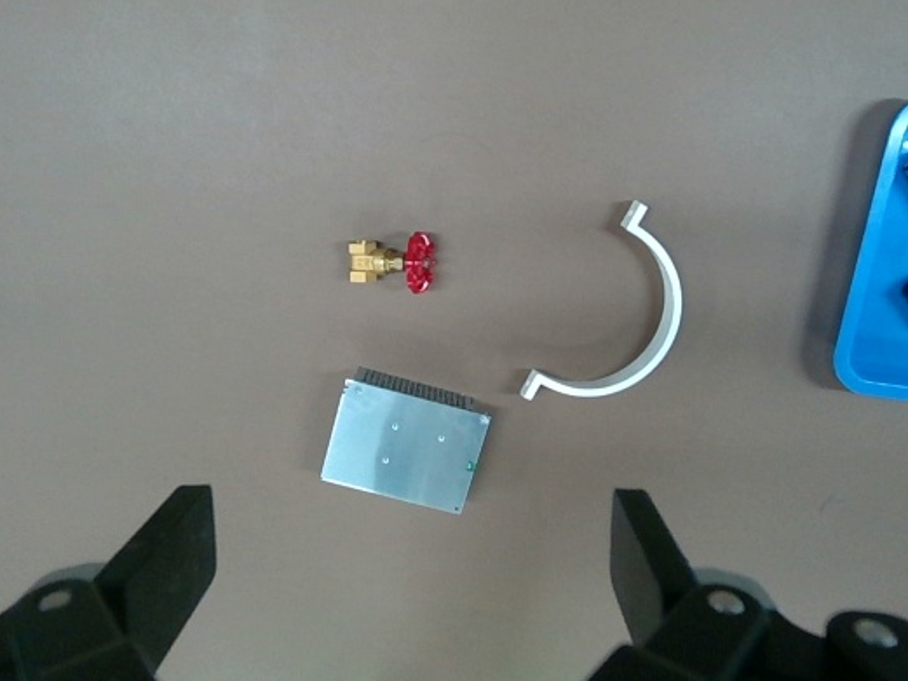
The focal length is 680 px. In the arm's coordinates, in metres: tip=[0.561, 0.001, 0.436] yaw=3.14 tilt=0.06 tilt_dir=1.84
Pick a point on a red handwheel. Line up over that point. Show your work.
Red handwheel: at (420, 262)
Going straight down, the gripper lands at: (436, 270)
Gap right in the picture ≈ -0.012 m
Gap up in the picture ≈ 0.012 m
Picture right, in the arm's axes = (cos(yaw), sin(yaw)) = (cos(3.14), sin(3.14)) = (-1.000, 0.002)
Picture up, in the arm's axes = (-sin(yaw), cos(yaw)) = (-0.002, -1.000)
Move = gap right × picture right + gap up × picture up = -0.012 × (-1.000, 0.002) + 0.012 × (-0.002, -1.000) = (0.012, -0.012) m
Target = tip + move = (0.561, 0.001) + (0.012, -0.012) = (0.573, -0.011) m
Distance to move = √(0.012² + (-0.012)²) = 0.017 m
Lined up before moving (within 0.02 m)? 0.017 < 0.02, so yes
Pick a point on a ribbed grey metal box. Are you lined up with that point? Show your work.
Ribbed grey metal box: at (408, 438)
Going straight down, the gripper lands at: (436, 270)
Gap right in the picture ≈ -0.028 m
Gap up in the picture ≈ -0.143 m
Picture right, in the arm's axes = (cos(yaw), sin(yaw)) = (cos(3.14), sin(3.14)) = (-1.000, 0.002)
Picture up, in the arm's axes = (-sin(yaw), cos(yaw)) = (-0.002, -1.000)
Move = gap right × picture right + gap up × picture up = -0.028 × (-1.000, 0.002) + (-0.143) × (-0.002, -1.000) = (0.028, 0.143) m
Target = tip + move = (0.561, 0.001) + (0.028, 0.143) = (0.589, 0.144) m
Distance to move = √(0.028² + 0.143²) = 0.146 m
Lined up (within 0.02 m)? 0.146 ≥ 0.02, so no
